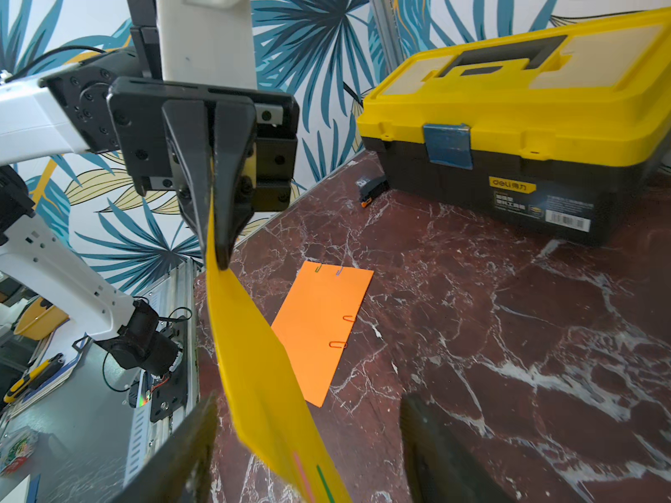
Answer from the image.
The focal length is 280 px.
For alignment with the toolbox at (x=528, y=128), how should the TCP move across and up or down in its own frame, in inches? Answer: Right 8.9 in, then up 2.4 in
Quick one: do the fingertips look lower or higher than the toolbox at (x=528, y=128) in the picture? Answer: Lower
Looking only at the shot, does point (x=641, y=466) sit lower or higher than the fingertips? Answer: Lower
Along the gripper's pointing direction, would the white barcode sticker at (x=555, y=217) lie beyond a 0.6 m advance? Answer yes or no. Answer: No
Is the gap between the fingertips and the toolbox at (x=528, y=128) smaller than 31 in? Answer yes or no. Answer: Yes
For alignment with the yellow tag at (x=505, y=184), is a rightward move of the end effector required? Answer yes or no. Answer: Yes
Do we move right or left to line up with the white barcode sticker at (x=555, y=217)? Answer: Right
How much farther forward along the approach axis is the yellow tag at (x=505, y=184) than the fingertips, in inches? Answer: Around 11.7 in
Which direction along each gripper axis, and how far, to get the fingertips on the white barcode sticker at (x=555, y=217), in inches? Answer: Right 11.7 in, then down 1.3 in, then forward 10.2 in
